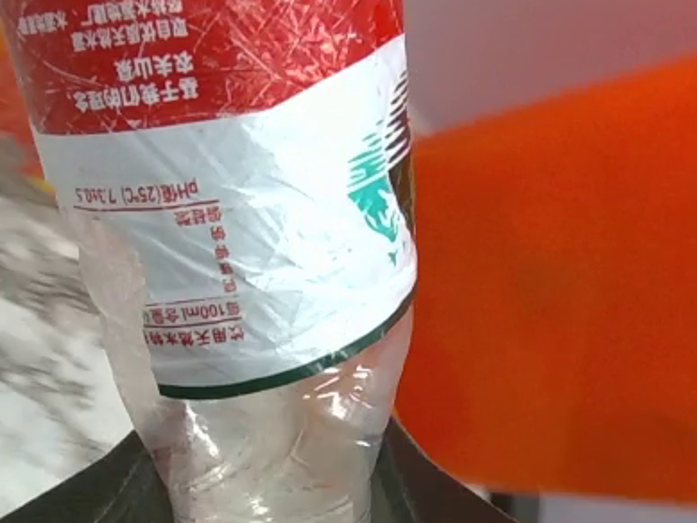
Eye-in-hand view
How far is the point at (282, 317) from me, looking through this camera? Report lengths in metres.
0.095 metres

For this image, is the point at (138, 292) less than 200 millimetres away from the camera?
Yes

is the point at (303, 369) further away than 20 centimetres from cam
No

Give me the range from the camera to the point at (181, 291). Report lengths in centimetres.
9.1 centimetres

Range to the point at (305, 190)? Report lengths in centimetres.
9.0 centimetres

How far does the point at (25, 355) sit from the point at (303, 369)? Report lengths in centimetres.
22.8 centimetres

